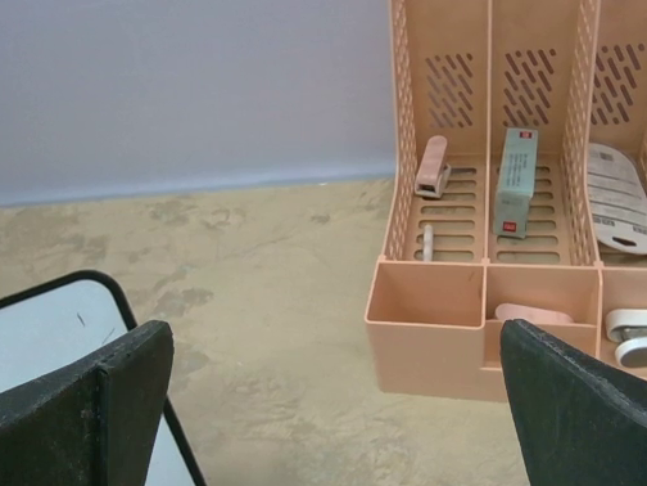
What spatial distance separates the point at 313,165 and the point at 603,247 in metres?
0.349

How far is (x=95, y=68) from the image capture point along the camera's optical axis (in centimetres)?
65.5

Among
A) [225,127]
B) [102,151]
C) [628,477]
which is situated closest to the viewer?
[628,477]

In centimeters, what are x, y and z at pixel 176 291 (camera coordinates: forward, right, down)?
(58.6, -15.3, 5.1)

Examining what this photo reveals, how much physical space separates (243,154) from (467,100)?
0.915 ft

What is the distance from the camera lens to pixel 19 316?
0.309m

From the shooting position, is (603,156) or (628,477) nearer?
(628,477)

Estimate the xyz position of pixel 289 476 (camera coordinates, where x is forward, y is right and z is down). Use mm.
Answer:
(409, -25, 174)

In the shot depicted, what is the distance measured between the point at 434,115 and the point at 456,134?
0.034 meters

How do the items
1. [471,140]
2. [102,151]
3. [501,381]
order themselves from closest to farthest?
[501,381]
[471,140]
[102,151]

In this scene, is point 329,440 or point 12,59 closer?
point 329,440

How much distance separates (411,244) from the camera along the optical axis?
55.6cm

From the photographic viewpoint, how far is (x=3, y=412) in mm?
85

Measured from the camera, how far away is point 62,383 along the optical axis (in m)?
0.098

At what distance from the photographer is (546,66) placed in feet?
1.826

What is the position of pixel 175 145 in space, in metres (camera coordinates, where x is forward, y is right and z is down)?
(0.711, -0.185, -0.120)

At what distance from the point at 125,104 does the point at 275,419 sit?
1.425 feet

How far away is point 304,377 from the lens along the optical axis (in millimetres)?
474

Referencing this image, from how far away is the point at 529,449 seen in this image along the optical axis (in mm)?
124

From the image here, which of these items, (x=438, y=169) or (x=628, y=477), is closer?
(x=628, y=477)

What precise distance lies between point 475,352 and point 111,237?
0.473 m

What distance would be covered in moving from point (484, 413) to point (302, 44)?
415mm

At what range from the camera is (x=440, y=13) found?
54.7 cm
